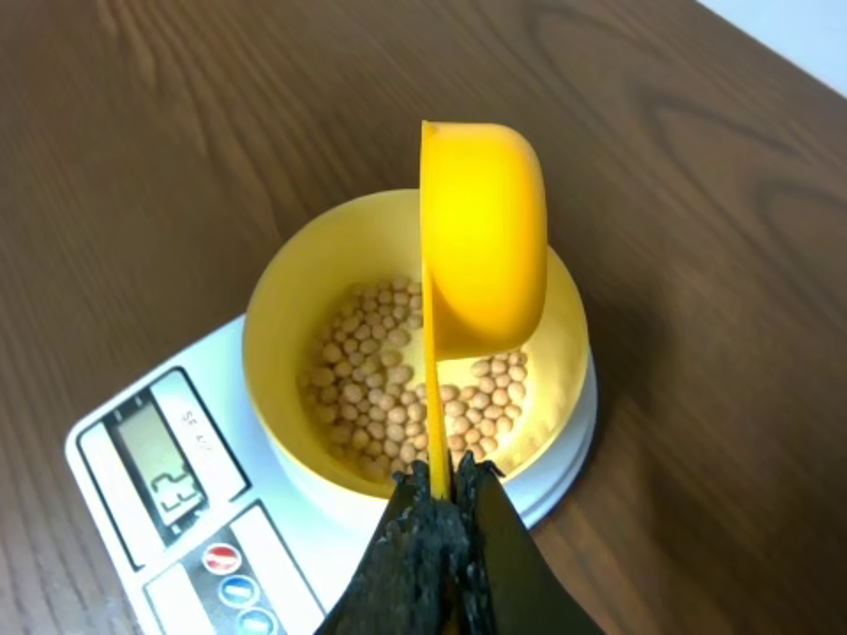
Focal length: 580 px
If the display were slid straight up to the top edge of the photo, would it still be in the right half?
Answer: No
In which direction, right or left, would the display travel across the frame if it were brought toward the middle?
Answer: Right
